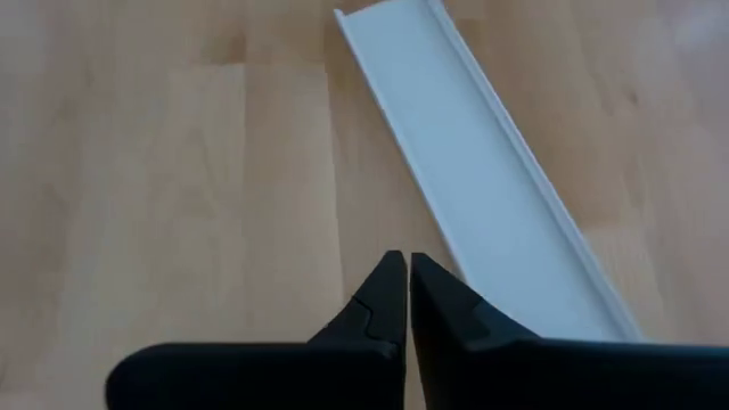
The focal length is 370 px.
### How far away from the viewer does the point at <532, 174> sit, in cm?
Approx. 16.9 cm.

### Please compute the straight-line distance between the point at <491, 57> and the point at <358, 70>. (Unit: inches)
Approx. 2.7 in.

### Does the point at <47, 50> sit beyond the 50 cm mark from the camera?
No.

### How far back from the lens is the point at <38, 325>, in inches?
Approx. 6.6 in.

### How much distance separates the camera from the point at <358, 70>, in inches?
Approx. 7.6 in.

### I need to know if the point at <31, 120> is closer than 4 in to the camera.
No.

